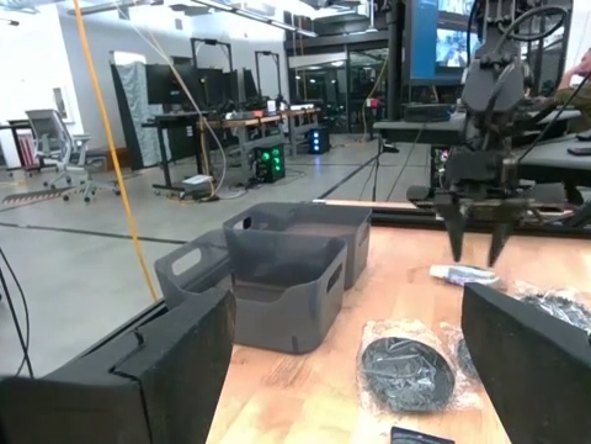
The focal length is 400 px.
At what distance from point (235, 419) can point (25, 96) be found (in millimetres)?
5754

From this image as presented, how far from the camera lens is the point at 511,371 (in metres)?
0.081

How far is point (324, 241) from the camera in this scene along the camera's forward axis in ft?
1.619

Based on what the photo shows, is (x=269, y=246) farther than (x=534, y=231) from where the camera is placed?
No

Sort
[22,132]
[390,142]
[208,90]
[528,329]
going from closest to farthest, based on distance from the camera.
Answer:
[528,329], [390,142], [208,90], [22,132]

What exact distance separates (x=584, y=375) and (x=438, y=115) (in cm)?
131.7

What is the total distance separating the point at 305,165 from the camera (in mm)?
5215

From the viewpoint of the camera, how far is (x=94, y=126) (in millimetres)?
5139

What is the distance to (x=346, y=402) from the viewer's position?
338 mm

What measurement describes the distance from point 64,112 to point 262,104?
2.483 metres

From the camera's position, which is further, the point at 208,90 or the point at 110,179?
the point at 110,179

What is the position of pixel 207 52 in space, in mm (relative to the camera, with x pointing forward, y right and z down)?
(5116, -1114, -2152)

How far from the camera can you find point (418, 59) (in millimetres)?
1210

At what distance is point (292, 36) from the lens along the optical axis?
5315mm

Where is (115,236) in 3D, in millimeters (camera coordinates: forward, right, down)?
(3264, -1453, 114)

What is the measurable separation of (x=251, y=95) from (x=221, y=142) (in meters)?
0.801

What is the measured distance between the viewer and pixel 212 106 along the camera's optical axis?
426.9cm
